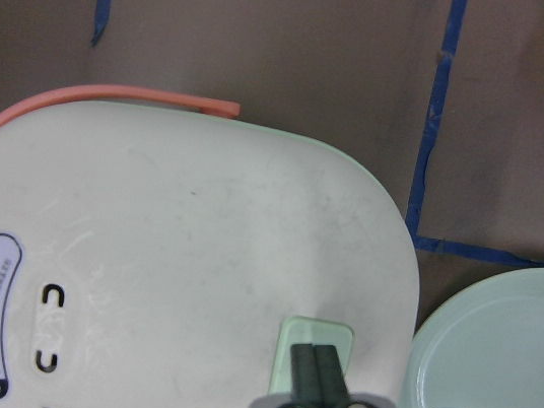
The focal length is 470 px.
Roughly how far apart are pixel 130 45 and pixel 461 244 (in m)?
0.281

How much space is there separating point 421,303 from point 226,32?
9.66 inches

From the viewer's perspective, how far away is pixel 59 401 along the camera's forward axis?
173 mm

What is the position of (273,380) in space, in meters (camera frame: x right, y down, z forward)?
(0.001, 0.063, 0.168)

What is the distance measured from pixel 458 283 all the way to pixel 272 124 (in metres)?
0.182

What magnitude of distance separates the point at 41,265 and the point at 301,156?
0.099 meters

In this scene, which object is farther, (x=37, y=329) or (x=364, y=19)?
(x=364, y=19)

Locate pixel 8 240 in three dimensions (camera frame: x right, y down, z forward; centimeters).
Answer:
(-9.2, 1.3, 16.6)

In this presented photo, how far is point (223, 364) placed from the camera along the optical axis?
0.168 metres

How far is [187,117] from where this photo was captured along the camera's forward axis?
7.02 inches

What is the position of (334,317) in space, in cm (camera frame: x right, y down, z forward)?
(2.2, 4.0, 16.6)

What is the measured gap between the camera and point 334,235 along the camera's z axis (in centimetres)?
16.4

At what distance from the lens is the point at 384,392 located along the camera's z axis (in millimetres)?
176

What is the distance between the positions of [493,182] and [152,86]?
0.841ft

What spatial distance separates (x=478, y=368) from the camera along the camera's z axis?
0.349 m

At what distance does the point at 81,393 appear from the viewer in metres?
0.171

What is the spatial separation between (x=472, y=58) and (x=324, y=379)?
10.73 inches

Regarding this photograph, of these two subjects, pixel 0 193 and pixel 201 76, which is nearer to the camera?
pixel 0 193

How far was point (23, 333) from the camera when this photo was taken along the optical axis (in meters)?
0.170

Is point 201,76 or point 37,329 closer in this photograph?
point 37,329

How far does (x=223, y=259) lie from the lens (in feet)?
0.536
